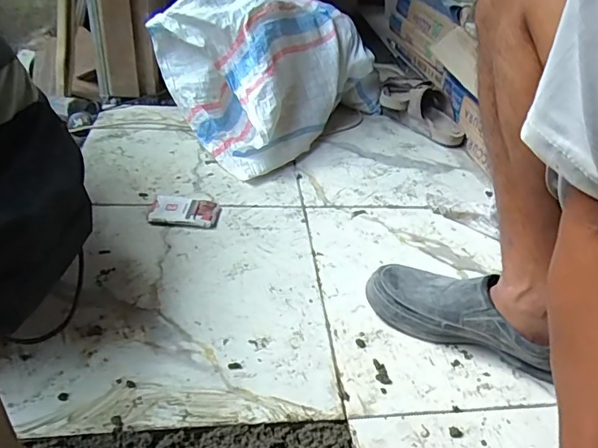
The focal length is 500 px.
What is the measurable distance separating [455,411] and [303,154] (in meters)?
0.588

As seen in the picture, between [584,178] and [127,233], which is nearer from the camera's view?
[584,178]

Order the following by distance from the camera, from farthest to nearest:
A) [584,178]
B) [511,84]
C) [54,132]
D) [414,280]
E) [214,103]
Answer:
[214,103] → [414,280] → [54,132] → [511,84] → [584,178]

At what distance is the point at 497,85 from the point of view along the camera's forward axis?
0.470m

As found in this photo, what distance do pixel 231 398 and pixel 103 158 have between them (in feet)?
1.902

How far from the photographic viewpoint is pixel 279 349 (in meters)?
0.608

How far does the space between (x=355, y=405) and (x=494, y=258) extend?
1.212 feet

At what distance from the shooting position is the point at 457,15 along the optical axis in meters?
1.120

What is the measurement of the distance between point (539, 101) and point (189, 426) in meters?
0.442

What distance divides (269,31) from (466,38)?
0.459 metres

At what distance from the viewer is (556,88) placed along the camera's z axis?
306 millimetres

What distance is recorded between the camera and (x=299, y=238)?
2.589 ft

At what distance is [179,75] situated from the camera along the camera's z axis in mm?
950

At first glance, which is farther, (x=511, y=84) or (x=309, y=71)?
(x=309, y=71)

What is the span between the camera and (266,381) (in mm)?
570

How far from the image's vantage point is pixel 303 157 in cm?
99.5

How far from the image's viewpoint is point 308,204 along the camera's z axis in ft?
2.849

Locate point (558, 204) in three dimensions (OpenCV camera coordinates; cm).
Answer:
(25.6, -2.0, 48.9)

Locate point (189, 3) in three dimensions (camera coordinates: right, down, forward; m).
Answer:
(-0.195, -0.394, 0.901)

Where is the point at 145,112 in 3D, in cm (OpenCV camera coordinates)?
(-34.2, -24.9, 112.9)

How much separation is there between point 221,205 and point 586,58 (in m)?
0.639

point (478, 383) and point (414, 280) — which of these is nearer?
point (478, 383)

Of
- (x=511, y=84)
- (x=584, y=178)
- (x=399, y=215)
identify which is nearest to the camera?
(x=584, y=178)
